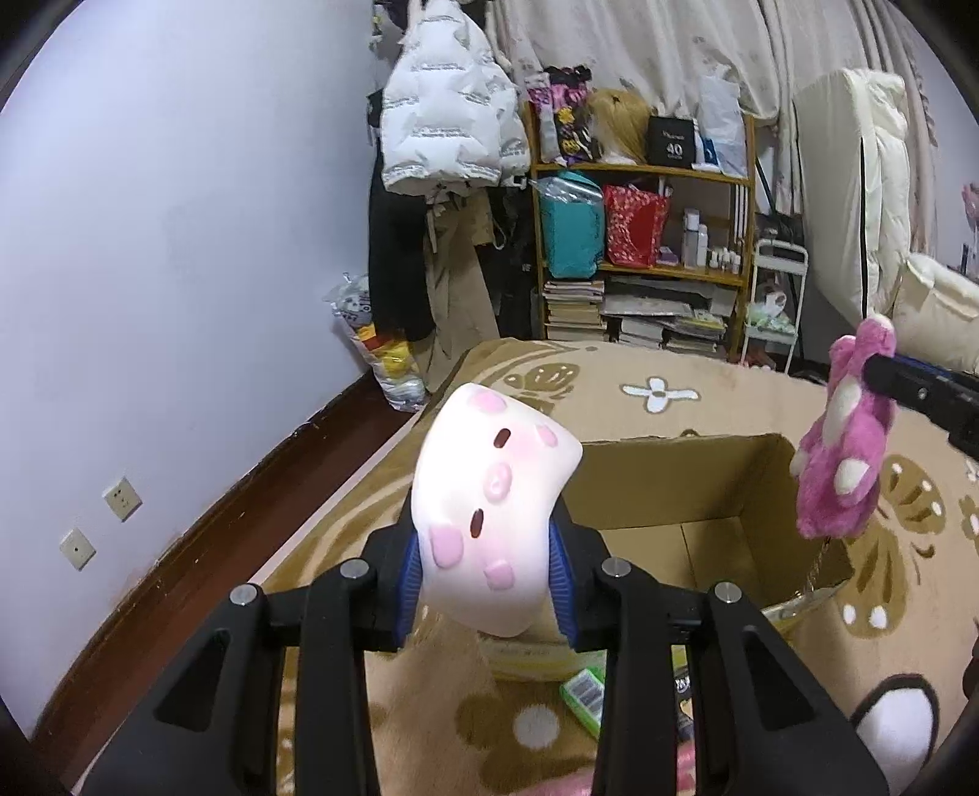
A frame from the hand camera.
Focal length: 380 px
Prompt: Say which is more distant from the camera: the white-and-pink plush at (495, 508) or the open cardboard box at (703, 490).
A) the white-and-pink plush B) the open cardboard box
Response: B) the open cardboard box

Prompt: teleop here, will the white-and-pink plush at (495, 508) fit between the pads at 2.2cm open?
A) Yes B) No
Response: B) No

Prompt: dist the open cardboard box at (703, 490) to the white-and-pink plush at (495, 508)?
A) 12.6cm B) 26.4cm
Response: B) 26.4cm

